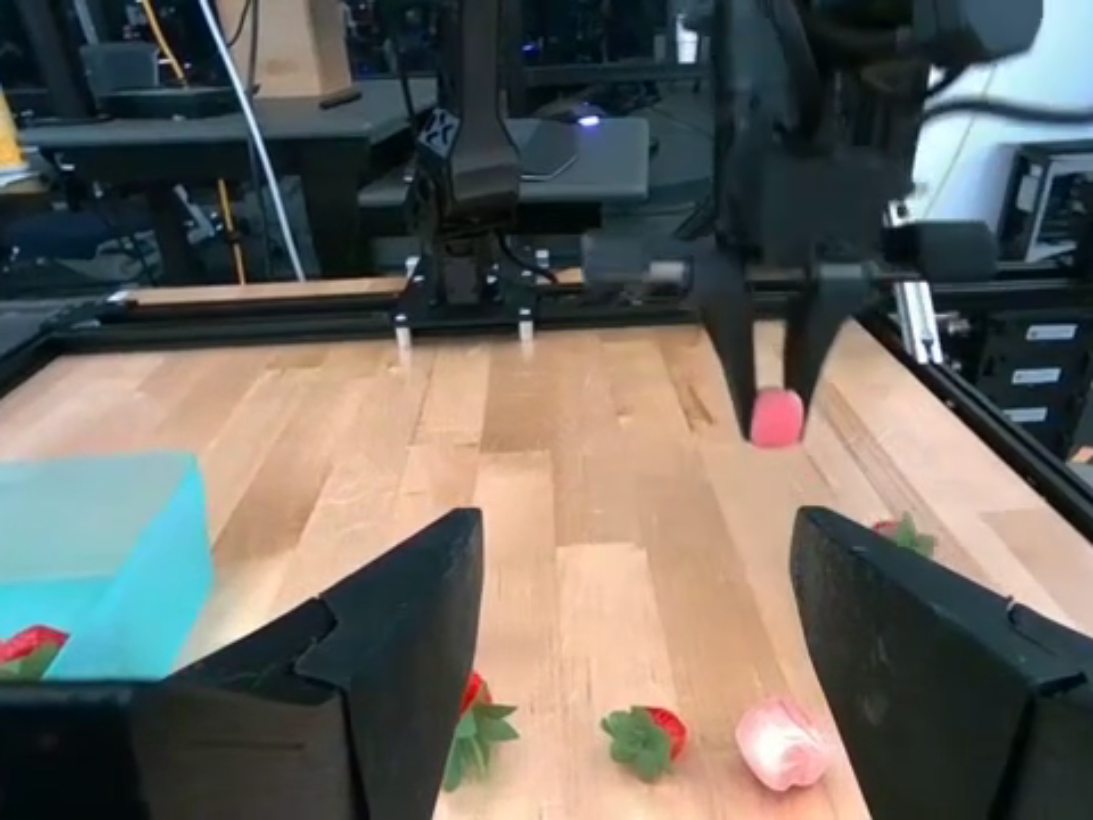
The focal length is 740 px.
Prompt: is the red strawberry at pixel (647, 732) over 5 cm wide
Response: no

Prompt: Quick check: how far is the red strawberry at pixel (647, 732) from the pale pink fruit at pixel (789, 750)? Tell me briefly.
Response: Approximately 4.9 cm.

